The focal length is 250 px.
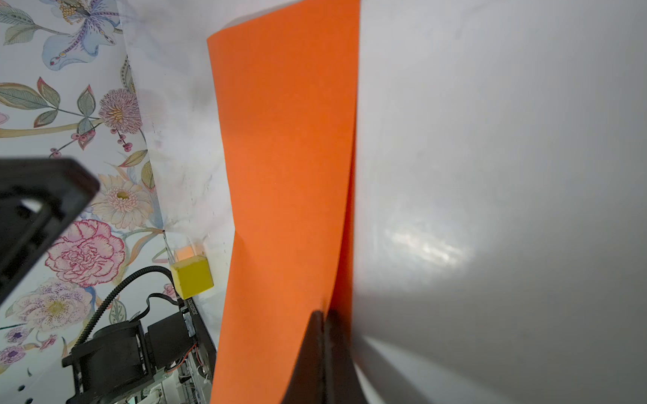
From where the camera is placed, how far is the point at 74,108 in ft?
1.63

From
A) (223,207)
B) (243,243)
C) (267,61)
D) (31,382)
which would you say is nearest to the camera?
(267,61)

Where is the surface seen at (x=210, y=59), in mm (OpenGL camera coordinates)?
(-64, 75, -135)

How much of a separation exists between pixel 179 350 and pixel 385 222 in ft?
1.48

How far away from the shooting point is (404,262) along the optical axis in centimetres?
6.7

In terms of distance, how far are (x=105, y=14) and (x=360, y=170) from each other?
71.0cm

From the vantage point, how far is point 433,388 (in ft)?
0.23

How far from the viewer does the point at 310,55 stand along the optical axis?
73 millimetres

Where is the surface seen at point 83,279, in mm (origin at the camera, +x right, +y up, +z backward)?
(-548, -164, -584)

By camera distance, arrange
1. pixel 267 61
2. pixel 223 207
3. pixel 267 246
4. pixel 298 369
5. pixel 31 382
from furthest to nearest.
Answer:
pixel 31 382 → pixel 223 207 → pixel 267 246 → pixel 267 61 → pixel 298 369

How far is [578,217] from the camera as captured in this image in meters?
0.04

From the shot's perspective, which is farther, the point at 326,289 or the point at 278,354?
the point at 278,354

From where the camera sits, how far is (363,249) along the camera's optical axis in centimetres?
7.8

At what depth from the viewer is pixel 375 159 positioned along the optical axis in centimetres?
6.5

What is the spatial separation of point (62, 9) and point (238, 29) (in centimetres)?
63.8

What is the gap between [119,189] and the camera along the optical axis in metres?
0.58

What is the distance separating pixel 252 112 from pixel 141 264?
2.353 ft

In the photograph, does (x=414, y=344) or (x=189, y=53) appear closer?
(x=414, y=344)

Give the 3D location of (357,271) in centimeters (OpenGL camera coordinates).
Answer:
(1.1, -2.0, -8.2)

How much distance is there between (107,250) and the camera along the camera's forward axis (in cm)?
59.6

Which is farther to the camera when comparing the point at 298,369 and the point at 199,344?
the point at 199,344

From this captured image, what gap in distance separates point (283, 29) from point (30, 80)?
2.204ft
